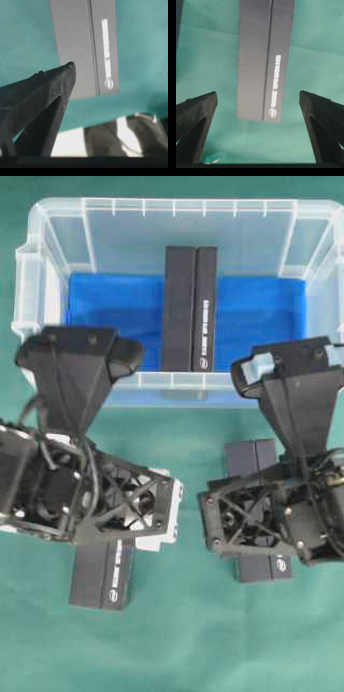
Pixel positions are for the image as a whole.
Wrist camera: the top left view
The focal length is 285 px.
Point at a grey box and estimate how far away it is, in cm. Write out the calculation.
Position in the image: (85, 20)
Edges: (53, 26), (116, 23)
Size in the image = √((116 − 53)² + (26 − 23)²) = 63 px
Physical size ≈ 5.2 cm
Distance from the camera = focal length × physical size ÷ size in the image = 285 × 5.2 ÷ 63 = 23.5 cm
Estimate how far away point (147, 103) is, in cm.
41.8
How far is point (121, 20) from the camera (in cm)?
34.7
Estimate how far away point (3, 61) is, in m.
0.343
